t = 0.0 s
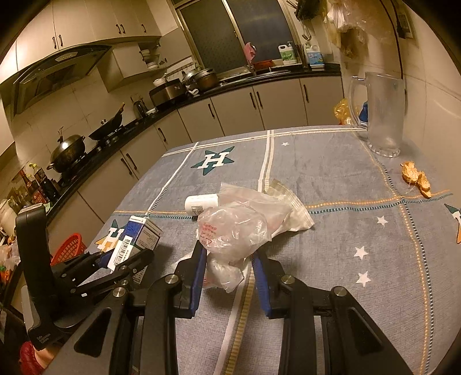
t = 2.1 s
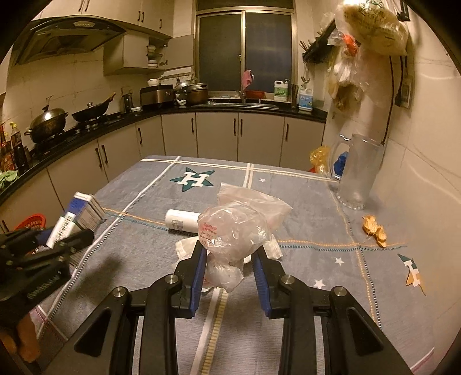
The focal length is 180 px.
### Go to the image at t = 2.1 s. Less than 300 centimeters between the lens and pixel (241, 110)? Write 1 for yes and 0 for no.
1

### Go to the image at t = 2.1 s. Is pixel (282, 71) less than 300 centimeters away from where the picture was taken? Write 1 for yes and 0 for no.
1

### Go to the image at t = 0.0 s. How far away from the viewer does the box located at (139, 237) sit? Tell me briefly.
The box located at (139, 237) sits about 18.0 centimeters away.

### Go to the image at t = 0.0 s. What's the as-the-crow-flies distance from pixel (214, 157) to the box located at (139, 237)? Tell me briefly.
Somewhere around 26.8 centimeters.

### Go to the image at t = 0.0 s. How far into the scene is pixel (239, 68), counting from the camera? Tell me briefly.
It's 151.3 centimeters away.

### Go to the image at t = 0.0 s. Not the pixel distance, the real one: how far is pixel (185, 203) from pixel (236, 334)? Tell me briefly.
18.2 centimeters

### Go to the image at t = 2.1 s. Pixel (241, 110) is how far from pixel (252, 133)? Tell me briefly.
About 21.2 centimeters.

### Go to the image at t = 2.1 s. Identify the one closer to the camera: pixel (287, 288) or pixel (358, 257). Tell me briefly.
Closer: pixel (287, 288)

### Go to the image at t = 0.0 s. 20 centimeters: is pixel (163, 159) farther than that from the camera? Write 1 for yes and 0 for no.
1

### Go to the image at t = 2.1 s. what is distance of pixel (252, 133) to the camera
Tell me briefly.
135.0 centimeters or so.

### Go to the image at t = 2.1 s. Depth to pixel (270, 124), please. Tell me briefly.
127.3 centimeters.

